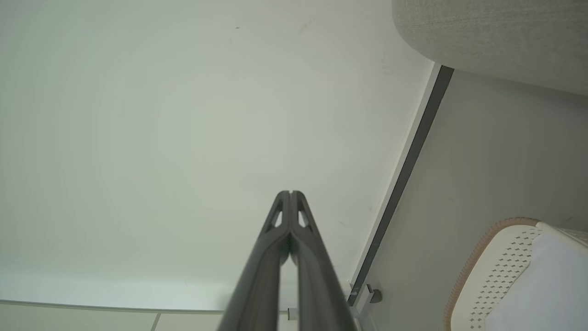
**Question:** what is distance of pixel <347, 181> to the camera
A. 78.9 cm B. 8.8 cm C. 38.0 cm D. 18.3 cm
**Answer:** A.

**Question:** 80 cm: is pixel <461, 129> farther than that from the camera?
A. No B. Yes
**Answer:** A.

**Question:** What's the range from the camera to pixel <86, 80>?
A. 22.3 cm B. 56.6 cm C. 35.6 cm
**Answer:** B.

